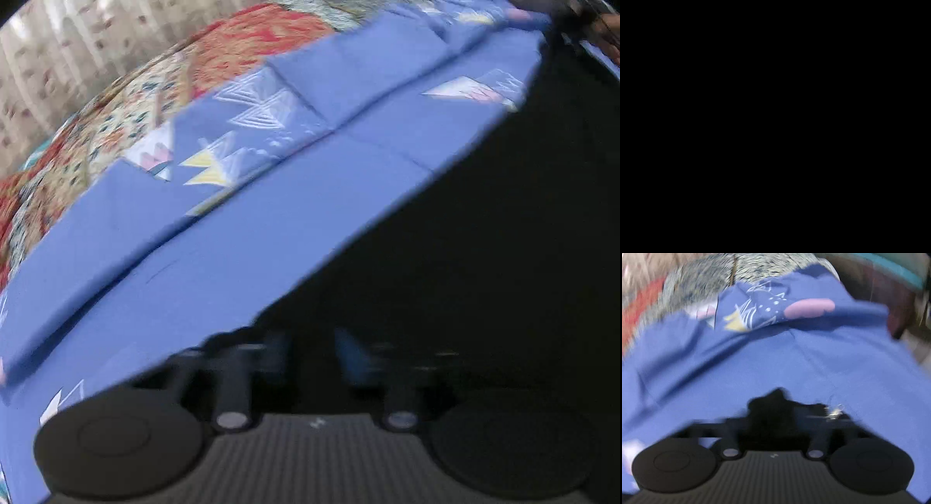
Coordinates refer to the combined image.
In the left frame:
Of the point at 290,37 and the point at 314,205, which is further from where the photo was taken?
the point at 290,37

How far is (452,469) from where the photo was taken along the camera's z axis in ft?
0.14

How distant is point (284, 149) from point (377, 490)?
0.29m

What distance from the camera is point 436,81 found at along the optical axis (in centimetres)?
26.8

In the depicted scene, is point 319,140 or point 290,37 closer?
point 319,140

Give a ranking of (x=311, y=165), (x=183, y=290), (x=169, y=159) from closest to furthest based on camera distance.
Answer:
(x=183, y=290) → (x=311, y=165) → (x=169, y=159)

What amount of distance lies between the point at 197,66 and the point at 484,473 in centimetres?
50.1

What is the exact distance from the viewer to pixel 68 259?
0.27m

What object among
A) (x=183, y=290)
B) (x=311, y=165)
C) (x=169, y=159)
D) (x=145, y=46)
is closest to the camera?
(x=183, y=290)

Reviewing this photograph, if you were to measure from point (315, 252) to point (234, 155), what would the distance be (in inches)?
6.54

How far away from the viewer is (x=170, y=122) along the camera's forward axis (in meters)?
0.30

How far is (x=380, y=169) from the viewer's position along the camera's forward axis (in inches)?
8.57

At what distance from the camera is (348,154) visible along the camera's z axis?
0.24 metres

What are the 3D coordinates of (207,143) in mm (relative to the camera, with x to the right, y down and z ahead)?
(-127, -141, 296)

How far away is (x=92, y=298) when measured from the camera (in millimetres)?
257

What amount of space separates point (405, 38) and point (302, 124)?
219 mm

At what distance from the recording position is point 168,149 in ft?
0.98

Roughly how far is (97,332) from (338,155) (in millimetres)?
292

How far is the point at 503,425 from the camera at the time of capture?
2.00 inches

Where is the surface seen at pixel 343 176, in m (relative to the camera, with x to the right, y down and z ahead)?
(0.021, -0.073, 0.227)

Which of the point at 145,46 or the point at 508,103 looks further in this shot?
the point at 145,46

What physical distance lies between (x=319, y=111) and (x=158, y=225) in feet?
0.70

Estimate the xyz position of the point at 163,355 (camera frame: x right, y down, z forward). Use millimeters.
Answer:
(-113, 65, 183)
